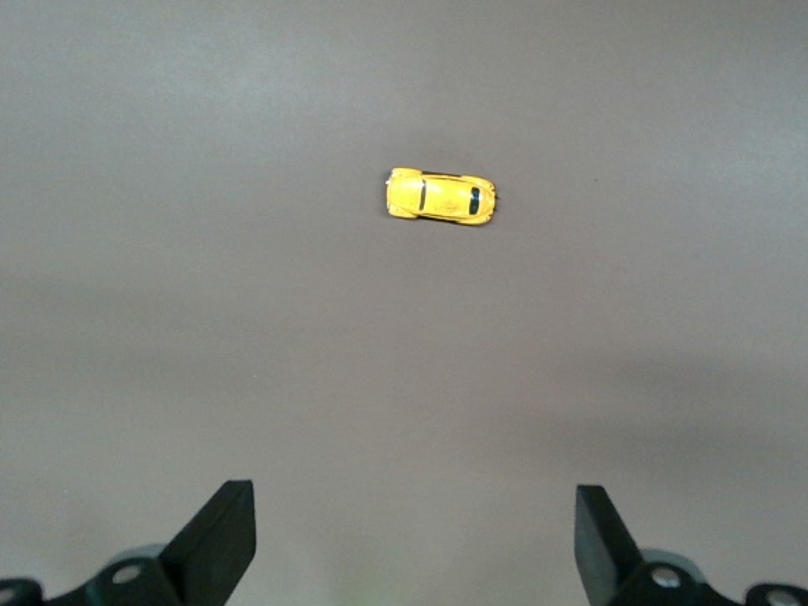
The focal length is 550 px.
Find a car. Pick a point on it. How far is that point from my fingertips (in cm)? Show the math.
Where the fingertips would meet: at (419, 496), depth ≈ 16.4 cm
Car: at (441, 198), depth ≈ 51.7 cm
Forward = object depth − fingertip depth = 51.7 − 16.4 = 35.3 cm
Right of the fingertips ≈ -0.3 cm
Down from the fingertips ≈ -15.3 cm
Distance = √(forward² + right² + down²) = √(35.3² + (-0.3)² + (-15.3)²) = 38.5 cm
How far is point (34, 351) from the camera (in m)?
0.602
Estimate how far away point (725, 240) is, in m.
0.549
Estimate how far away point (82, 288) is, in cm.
58.6
